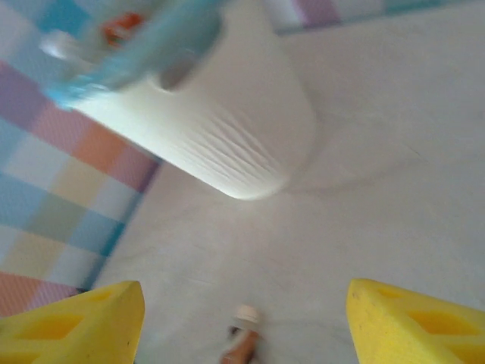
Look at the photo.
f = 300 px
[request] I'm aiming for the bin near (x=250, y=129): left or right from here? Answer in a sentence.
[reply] I'd say right.
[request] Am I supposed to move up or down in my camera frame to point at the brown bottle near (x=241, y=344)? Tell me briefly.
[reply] Down in the wrist-cam view.
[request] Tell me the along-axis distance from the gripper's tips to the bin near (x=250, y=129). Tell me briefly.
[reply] Roughly 28.7 centimeters.
